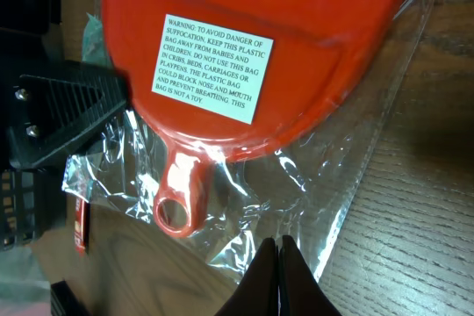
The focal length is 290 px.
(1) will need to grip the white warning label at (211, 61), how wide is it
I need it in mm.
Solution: 38 mm
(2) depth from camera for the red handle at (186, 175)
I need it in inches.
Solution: 6.4 in
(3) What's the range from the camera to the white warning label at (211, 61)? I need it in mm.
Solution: 135 mm
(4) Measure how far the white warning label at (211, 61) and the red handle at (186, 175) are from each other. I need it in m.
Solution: 0.066 m
